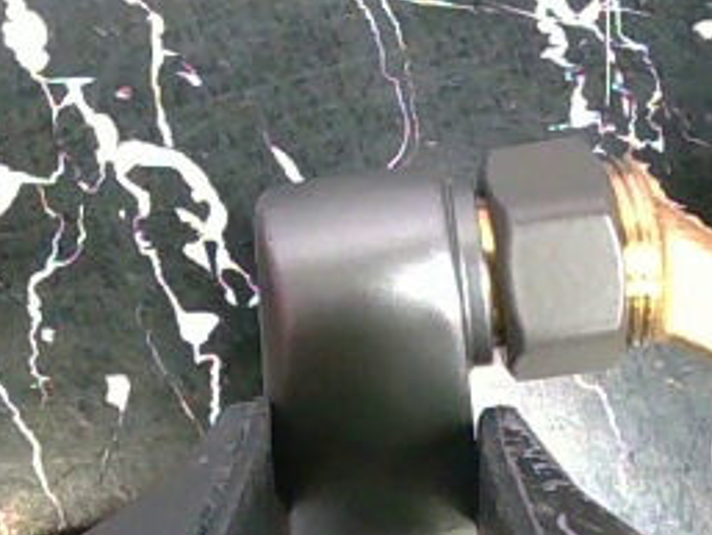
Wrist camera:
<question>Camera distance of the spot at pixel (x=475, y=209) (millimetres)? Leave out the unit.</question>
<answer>132</answer>
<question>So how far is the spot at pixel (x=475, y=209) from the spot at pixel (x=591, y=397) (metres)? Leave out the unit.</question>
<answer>0.118</answer>
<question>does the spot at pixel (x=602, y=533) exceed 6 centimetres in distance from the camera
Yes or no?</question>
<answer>yes</answer>
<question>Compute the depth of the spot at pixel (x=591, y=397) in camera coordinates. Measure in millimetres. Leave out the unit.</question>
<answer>238</answer>
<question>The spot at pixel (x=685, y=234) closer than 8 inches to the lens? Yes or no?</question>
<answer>yes</answer>
